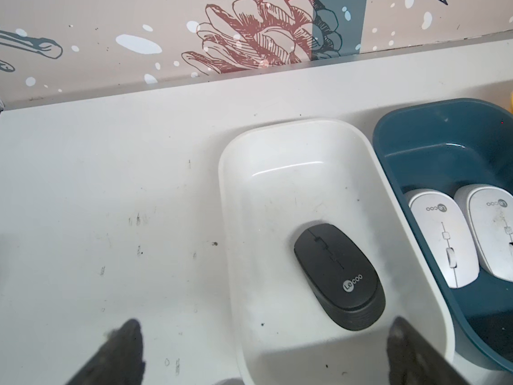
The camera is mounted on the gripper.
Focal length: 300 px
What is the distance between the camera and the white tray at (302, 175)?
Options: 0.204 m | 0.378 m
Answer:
0.378 m
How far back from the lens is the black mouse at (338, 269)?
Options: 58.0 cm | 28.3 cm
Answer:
28.3 cm
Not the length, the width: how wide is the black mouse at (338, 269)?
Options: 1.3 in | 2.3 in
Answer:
2.3 in
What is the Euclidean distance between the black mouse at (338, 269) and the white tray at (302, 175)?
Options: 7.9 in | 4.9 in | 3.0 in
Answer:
4.9 in
